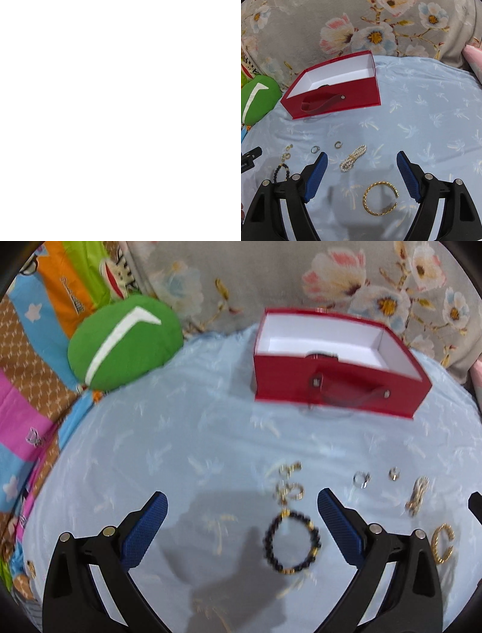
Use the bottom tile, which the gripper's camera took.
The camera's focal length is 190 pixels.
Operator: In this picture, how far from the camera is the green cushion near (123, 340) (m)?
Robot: Approximately 0.377 m
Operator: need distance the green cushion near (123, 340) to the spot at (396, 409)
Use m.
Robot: Approximately 0.650 m
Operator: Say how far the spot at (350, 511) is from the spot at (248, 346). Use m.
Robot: Approximately 0.436 m
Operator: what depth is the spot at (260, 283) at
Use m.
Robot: Approximately 0.361 m
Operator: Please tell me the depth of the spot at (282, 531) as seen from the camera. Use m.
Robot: Approximately 0.173 m
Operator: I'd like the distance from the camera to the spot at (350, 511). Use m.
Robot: Approximately 0.079 m
